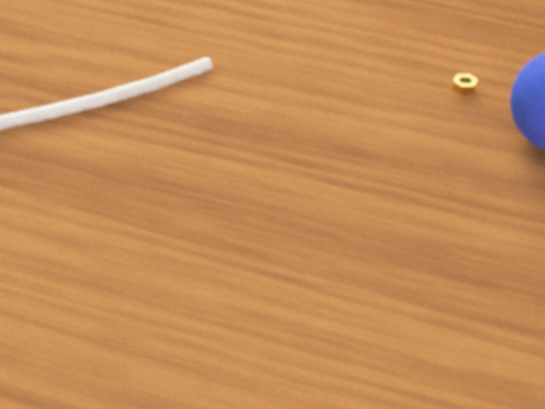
the surface at (375, 54)–the surface at (259, 44) distance	55 millimetres
measured distance the surface at (461, 80) to the surface at (526, 94)	61 millimetres
the surface at (296, 240) vs the surface at (461, 80) nearer	the surface at (296, 240)
nearer to lens (the surface at (526, 94) / the surface at (375, 54))	the surface at (526, 94)
the surface at (105, 94) depth (from camera)	523 millimetres
sensor-to-surface at (259, 44) distance	568 millimetres
